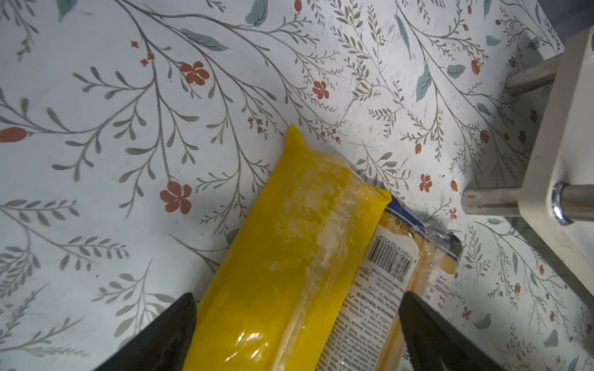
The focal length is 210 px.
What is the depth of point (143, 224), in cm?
12.1
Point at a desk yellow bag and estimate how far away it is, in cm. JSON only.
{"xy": [271, 303], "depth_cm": 11.5}
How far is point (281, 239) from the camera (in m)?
0.12
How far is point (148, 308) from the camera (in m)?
0.12
